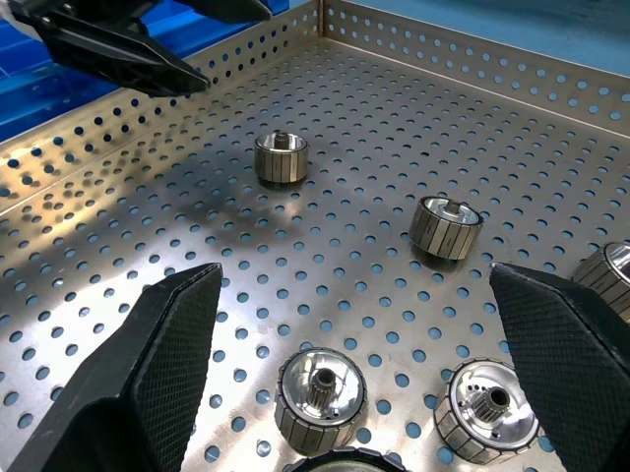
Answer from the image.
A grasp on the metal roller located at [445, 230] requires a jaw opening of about 3.5 cm.
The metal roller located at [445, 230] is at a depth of 20.3 cm.
